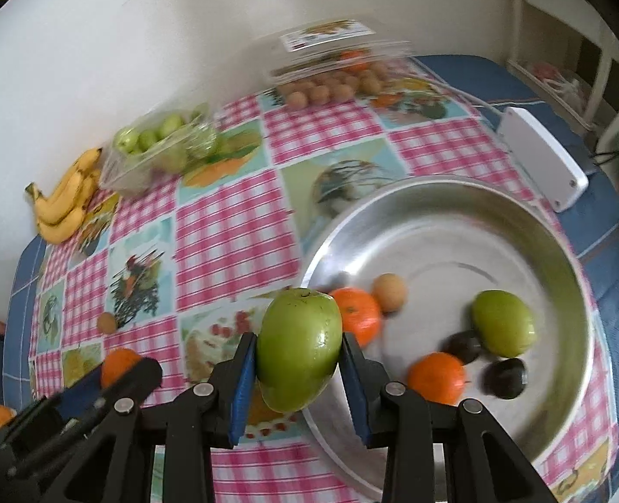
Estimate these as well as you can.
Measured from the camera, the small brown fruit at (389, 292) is 17 centimeters away.
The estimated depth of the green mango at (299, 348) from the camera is 9 centimeters.
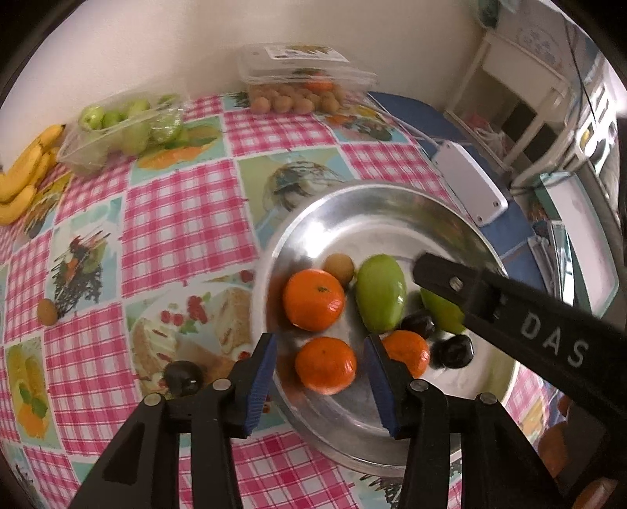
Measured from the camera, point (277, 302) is 15 centimeters away.
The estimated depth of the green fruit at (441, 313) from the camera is 16 centimeters.
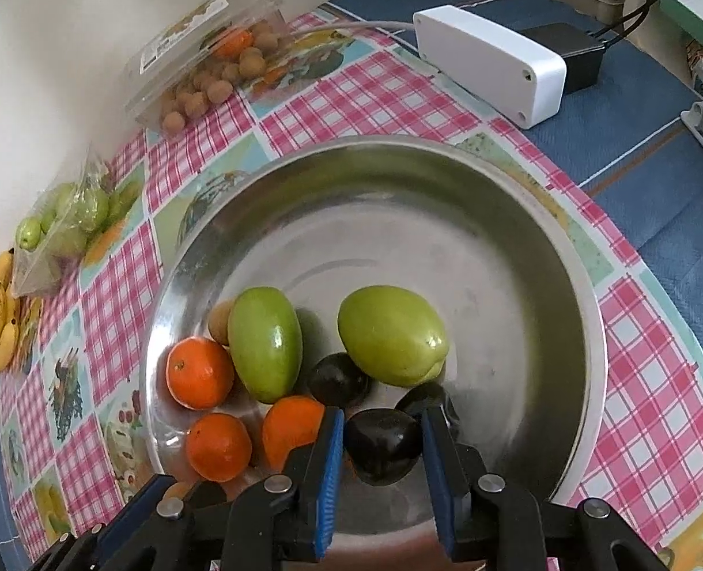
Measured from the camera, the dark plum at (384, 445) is 11 centimeters away.
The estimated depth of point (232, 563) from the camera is 5 centimeters.
